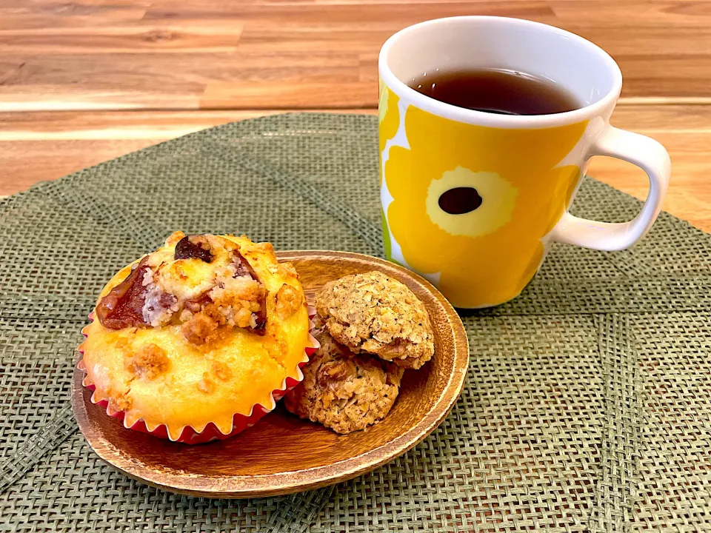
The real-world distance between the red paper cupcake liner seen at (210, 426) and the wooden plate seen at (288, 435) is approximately 1.2 inches.
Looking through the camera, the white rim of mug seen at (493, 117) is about 11.4 inches away.
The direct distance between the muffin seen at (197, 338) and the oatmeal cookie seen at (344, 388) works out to 2.2 inches.
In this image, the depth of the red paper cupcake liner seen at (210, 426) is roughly 11.2 inches.
